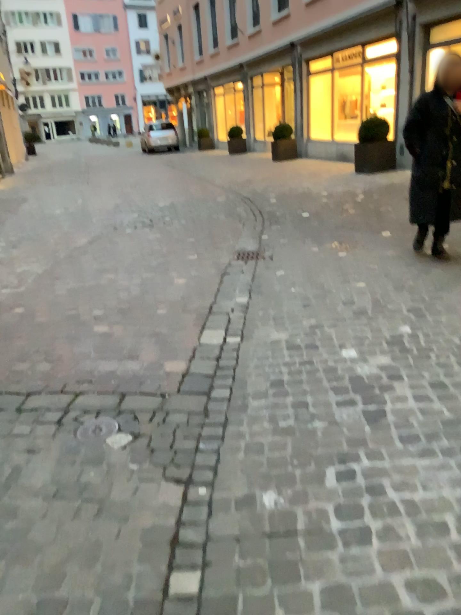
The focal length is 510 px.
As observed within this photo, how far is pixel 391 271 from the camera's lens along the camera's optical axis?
4020 mm

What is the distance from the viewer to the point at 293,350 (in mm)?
2824

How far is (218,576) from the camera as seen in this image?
1.46 metres

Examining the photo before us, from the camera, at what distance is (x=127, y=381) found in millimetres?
2633

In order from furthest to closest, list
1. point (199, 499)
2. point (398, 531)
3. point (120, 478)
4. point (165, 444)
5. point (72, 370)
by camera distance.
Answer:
point (72, 370) → point (165, 444) → point (120, 478) → point (199, 499) → point (398, 531)

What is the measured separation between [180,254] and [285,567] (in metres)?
3.71

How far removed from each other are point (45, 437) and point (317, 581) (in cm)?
132

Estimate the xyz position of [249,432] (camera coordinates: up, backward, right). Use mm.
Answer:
(-560, -2154, 86)

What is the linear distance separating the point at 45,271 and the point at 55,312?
4.05ft

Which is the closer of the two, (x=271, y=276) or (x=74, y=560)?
(x=74, y=560)

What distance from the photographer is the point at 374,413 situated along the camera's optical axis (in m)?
2.16

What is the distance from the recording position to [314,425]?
2.14 metres

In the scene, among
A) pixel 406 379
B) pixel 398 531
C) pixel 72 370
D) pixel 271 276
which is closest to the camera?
pixel 398 531

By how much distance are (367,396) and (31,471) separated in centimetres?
146

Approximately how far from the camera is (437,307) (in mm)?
3309

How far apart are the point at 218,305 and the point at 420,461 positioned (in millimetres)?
2027

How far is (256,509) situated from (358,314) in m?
1.79

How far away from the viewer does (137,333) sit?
3.20 meters

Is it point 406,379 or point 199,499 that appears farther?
point 406,379

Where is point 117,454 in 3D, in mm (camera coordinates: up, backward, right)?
(-623, -2059, -455)

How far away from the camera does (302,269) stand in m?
4.23

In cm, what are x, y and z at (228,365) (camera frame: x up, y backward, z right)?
(-35, -274, -1)

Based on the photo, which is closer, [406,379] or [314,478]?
[314,478]
